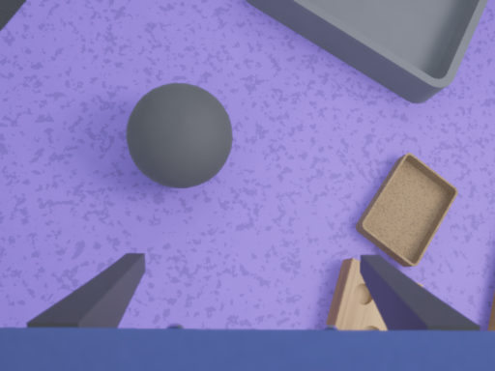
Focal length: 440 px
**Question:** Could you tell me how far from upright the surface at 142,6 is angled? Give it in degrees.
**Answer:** 90°

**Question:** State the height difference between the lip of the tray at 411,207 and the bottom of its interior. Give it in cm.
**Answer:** 1.0 cm

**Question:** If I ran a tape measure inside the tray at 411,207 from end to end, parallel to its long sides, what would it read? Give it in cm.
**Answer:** 7.0 cm

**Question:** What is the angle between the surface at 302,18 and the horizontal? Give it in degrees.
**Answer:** 90°

